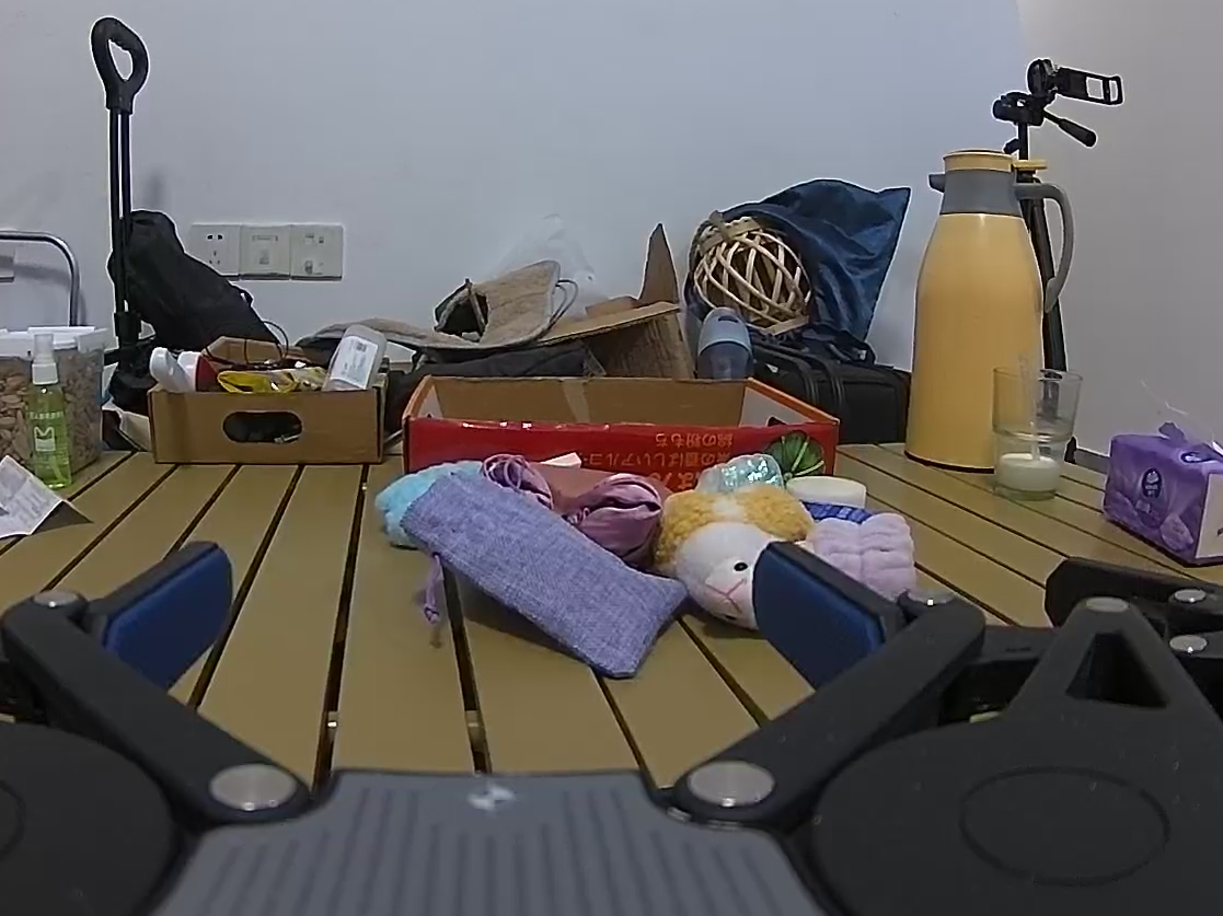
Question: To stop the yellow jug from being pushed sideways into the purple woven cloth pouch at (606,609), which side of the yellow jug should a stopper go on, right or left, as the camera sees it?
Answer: left

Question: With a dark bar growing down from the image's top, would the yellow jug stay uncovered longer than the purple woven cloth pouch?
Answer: no

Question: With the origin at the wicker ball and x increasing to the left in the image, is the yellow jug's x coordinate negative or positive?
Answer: negative

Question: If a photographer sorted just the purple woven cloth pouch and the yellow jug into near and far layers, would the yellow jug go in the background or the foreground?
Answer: the background

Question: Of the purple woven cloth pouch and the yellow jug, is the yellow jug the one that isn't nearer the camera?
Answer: yes

